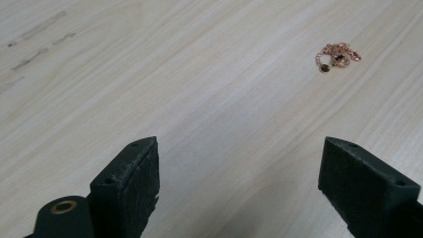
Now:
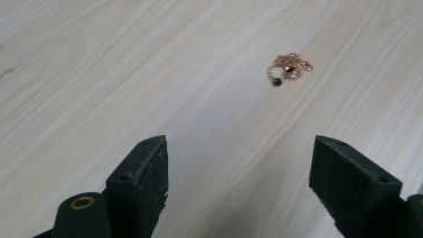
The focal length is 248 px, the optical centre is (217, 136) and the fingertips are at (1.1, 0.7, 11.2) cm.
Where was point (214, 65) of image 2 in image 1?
[263, 47]
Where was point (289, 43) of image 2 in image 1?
[339, 34]
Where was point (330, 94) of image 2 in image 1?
[377, 84]
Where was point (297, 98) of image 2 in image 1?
[344, 85]
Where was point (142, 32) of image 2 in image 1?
[196, 11]
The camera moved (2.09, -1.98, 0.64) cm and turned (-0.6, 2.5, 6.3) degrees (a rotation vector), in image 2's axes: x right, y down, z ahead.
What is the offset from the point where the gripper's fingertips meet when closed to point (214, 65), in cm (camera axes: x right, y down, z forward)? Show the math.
Same point in image 1: (263, 47)
Lens distortion: small
With the camera's turn undone = (263, 47) rotated by (0.6, -2.5, -6.3) degrees = (242, 41)
Shift in x = 242 - 214 = 28 px
Pixels from centre = 242 - 217 = 25 px
Depth = (focal length * move right - pixels from centre * move ahead) / shift = (248 * 2.09 - 25 * 0.64) / 28 = (518.32 - 16) / 28 = 502.32 / 28 = 17.9 cm
Right of the camera = (x - centre x) * depth / focal length = (214 - 217) * 17.9 / 248 = -0.2 cm
Down from the camera = (y - centre y) * depth / focal length = (65 - 136) * 17.9 / 248 = -5.1 cm
From the fingertips = (right, down, depth) - fingertips = (-0.2, -5.1, 17.9) - (1.1, 0.7, 11.2) = (-1.3, -5.8, 6.7) cm
Between the fingers? no
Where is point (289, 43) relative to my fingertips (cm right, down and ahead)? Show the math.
Same point in image 1: (339, 34)
Lens distortion: small
With the camera's turn undone = (339, 34) rotated by (0.6, -2.5, -6.3) degrees = (315, 21)
Shift in x = 315 - 289 = 26 px
Pixels from centre = 315 - 217 = 98 px
Depth = (focal length * move right - pixels from centre * move ahead) / shift = (248 * 2.09 - 98 * 0.64) / 26 = (518.32 - 62.72) / 26 = 455.6 / 26 = 17.5 cm
Right of the camera = (x - centre x) * depth / focal length = (289 - 217) * 17.5 / 248 = 5.1 cm
Down from the camera = (y - centre y) * depth / focal length = (43 - 136) * 17.5 / 248 = -6.6 cm
From the fingertips = (right, down, depth) - fingertips = (5.1, -6.6, 17.5) - (1.1, 0.7, 11.2) = (4.0, -7.3, 6.3) cm
Between the fingers? no
